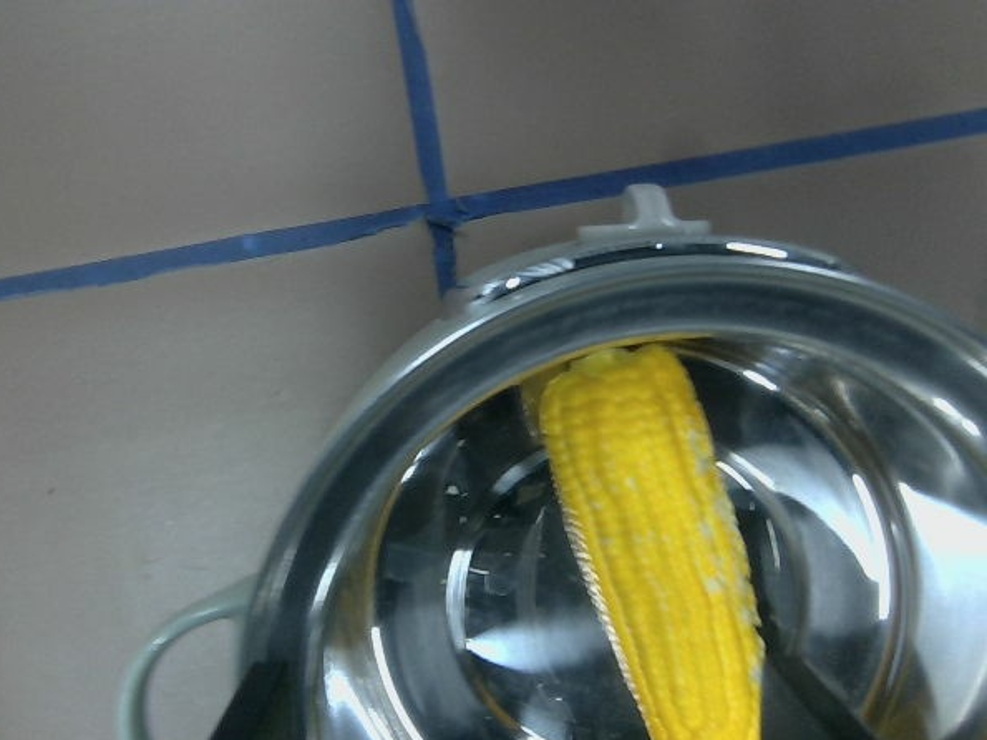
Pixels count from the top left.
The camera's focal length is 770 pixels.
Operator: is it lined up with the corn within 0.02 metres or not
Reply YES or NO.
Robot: NO
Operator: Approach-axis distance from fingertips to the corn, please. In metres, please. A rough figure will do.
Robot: 0.08 metres
